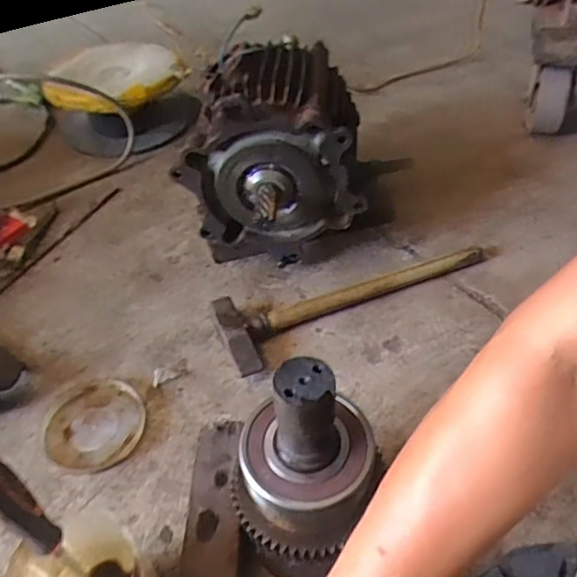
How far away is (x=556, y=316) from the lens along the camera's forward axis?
1.030 ft

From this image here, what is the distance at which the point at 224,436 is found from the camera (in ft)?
1.904

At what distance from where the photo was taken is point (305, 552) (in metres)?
0.449

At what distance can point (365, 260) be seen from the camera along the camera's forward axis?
2.730 feet

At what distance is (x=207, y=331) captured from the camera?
0.755 meters

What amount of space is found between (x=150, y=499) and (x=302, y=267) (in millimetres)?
377

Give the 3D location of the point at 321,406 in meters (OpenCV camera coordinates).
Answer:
(0.023, 0.081, 0.390)

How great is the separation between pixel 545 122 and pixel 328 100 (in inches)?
16.66

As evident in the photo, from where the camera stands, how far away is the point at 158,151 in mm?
1045

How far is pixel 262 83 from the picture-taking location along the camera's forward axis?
743 mm

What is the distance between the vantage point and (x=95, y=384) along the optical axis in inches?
27.59

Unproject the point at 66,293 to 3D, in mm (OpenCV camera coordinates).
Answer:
(-328, 7, 832)

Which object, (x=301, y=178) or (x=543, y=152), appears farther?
(x=543, y=152)

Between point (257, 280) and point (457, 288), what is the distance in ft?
0.931

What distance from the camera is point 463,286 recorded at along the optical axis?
30.97 inches

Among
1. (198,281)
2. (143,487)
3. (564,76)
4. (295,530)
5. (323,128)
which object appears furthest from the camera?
(564,76)

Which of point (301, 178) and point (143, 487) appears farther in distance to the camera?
point (301, 178)

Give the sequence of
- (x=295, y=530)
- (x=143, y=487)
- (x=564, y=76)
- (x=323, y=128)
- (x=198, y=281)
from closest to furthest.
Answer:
1. (x=295, y=530)
2. (x=143, y=487)
3. (x=323, y=128)
4. (x=198, y=281)
5. (x=564, y=76)

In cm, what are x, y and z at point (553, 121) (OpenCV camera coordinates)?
(47.5, -29.8, 101.0)

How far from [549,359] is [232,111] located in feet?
1.551

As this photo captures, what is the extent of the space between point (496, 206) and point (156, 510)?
2.191 feet

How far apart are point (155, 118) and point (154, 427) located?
24.66 inches
